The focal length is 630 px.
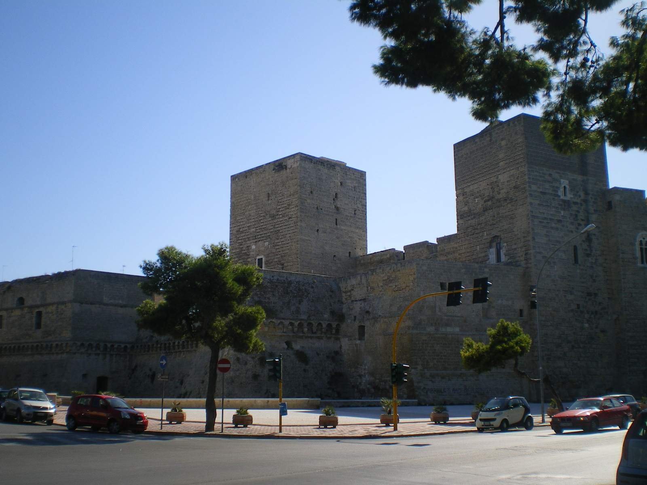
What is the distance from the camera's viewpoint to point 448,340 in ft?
94.0

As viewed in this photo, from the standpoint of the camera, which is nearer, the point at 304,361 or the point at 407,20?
the point at 407,20

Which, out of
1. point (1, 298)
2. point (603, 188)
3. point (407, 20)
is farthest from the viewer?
point (1, 298)

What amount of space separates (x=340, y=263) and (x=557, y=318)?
13.0 meters

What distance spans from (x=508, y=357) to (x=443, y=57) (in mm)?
15622

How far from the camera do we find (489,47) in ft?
33.5

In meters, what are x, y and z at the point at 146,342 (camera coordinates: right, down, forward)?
(-10.06, 5.68, 35.97)

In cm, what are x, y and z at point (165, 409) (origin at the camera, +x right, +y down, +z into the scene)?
(-652, 687, 2611)

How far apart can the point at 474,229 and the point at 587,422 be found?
1726 centimetres

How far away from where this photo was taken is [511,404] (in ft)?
62.1

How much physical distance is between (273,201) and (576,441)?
2635 cm

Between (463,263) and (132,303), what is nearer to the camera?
(463,263)

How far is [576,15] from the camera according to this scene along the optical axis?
31.6 feet

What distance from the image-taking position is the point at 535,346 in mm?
29766

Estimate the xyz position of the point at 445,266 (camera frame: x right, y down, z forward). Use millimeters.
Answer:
(5583, 1087, 29125)

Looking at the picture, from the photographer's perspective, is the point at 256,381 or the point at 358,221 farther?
the point at 358,221

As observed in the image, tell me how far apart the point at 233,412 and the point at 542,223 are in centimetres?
1725

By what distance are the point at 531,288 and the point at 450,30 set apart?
22483mm

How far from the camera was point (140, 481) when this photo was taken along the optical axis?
867 cm

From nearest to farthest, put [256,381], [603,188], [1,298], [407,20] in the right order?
[407,20]
[256,381]
[603,188]
[1,298]

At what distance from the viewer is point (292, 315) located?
3077cm

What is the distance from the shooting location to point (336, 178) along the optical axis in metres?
39.3

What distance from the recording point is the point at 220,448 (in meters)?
13.4
